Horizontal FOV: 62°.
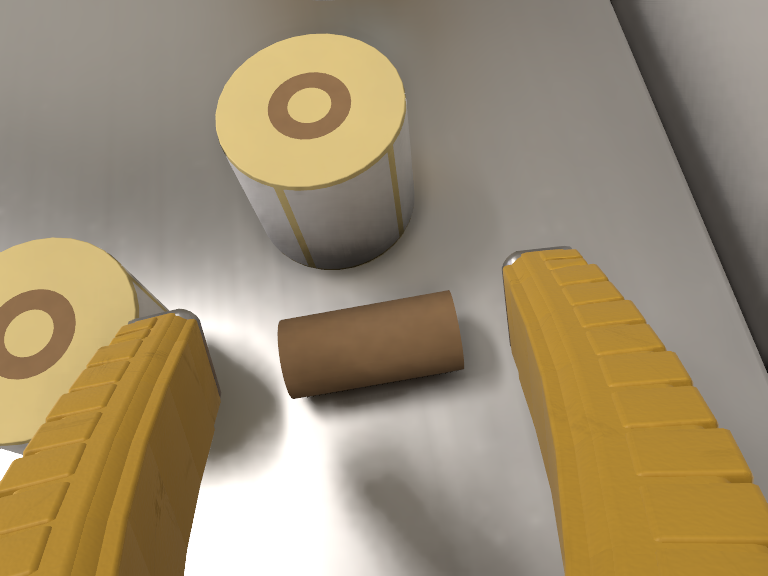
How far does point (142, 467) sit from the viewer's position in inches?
4.13

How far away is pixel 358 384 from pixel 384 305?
0.03 m

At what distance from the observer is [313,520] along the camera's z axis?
223 mm

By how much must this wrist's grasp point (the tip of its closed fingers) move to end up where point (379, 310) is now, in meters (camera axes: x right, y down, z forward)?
(0.005, -0.004, 0.057)

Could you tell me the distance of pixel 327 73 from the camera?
0.738 ft

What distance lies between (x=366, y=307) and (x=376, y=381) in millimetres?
26

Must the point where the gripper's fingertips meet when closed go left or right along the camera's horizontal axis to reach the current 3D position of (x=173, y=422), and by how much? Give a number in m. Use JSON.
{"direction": "left", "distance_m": 0.035}

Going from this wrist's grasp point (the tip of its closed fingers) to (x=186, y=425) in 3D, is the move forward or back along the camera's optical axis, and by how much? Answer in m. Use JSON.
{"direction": "back", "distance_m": 0.031}

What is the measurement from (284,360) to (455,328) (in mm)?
59

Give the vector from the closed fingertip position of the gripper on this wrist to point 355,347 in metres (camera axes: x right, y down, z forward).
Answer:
(-0.003, 0.008, 0.051)

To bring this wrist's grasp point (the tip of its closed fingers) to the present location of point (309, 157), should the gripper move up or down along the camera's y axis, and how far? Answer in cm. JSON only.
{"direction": "up", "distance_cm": 5.5}

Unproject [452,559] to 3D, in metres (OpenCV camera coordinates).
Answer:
(0.023, 0.091, 0.214)

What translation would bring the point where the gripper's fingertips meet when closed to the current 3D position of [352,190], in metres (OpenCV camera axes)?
(-0.004, -0.045, 0.046)

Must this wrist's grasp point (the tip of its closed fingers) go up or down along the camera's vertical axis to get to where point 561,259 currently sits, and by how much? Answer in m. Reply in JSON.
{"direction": "up", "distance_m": 0.019}

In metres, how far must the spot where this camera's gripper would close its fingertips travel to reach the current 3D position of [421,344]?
0.05

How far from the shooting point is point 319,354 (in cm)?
21.9

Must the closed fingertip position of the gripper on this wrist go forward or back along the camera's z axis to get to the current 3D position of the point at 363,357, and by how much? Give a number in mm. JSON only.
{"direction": "forward", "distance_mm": 51}

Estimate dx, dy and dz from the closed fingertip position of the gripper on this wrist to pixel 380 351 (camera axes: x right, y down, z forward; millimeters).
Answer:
(6, 9, 50)

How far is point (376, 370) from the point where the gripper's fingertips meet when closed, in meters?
0.06

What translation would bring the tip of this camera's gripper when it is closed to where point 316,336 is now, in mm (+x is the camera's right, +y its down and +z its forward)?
(-16, 4, 53)
